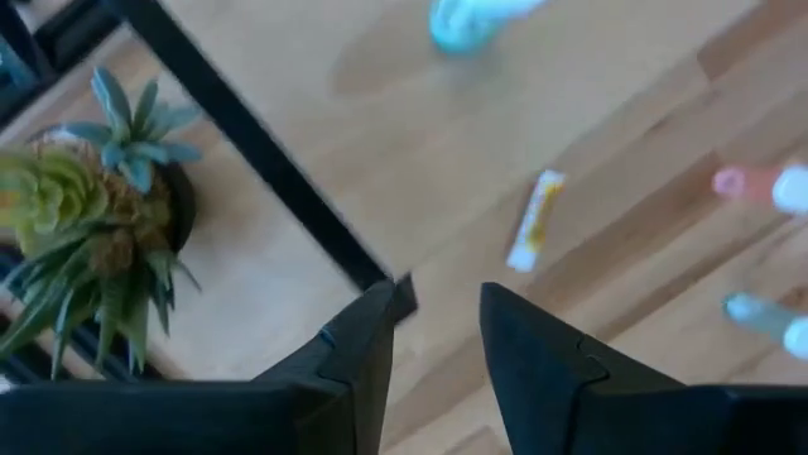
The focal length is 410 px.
Q1. Where is the potted plant @ (89, 221) left-right relative to the gripper fingers, and how far?
[1] 0.173 metres to the right
[2] 0.173 metres to the left
A1. 2

Q2. gripper pushed 0.05 metres where it points... still short of the potted plant @ (89, 221)?
[1] Yes
[2] No
A2. 1

Q3. Report the distance the orange-labelled vial @ (535, 221) lies ahead of the fingertips along the gripper's heading.
[1] 0.198 metres
[2] 0.416 metres
A3. 1

Q4. What is the lateral distance, with direction, from the gripper tips to the orange-labelled vial @ (535, 221)?
[1] 0.087 metres to the right
[2] 0.087 metres to the left
A4. 1

